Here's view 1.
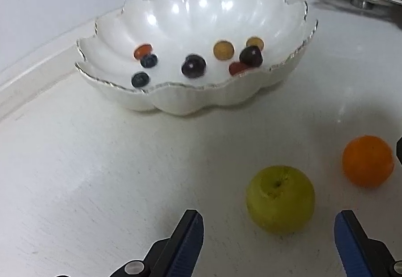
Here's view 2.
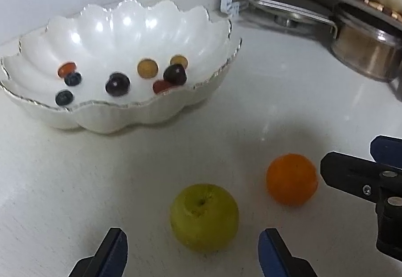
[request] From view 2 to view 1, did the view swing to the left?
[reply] yes
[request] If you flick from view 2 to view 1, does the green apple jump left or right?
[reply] right
